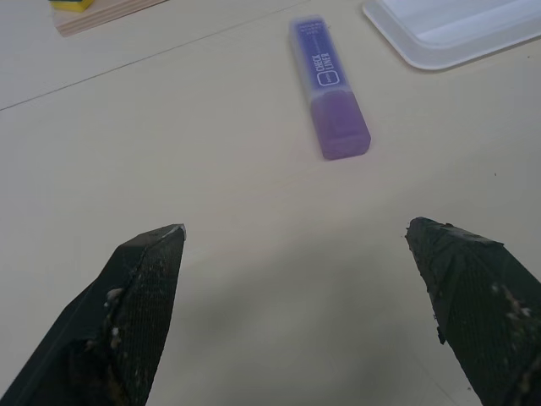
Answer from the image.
Measured side to side, is the purple marker located at [328, 89] larger than 0.01 meters? Yes or no?
Yes
I'd like the distance from the camera to the purple marker located at [328, 89].
Approximately 0.189 meters
